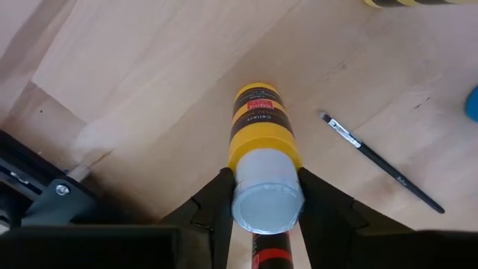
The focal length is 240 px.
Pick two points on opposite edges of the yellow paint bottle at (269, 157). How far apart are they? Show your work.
Physical span: about 3.1 cm
Endpoints: (227, 160), (299, 156)
Span in the image = sqrt((299 - 227)^2 + (160 - 156)^2) = 72 px
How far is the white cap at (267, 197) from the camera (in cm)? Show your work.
Physical span: about 3.3 cm
Endpoints: (264, 234), (273, 149)
Span in the image = sqrt((273 - 264)^2 + (234 - 149)^2) = 85 px
Depth = focal length * physical span / span in the image = 240 * 3.3 / 85 = 9.3 cm
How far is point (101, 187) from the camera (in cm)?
21.6
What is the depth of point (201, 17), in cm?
14.8
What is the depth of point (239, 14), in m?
0.146
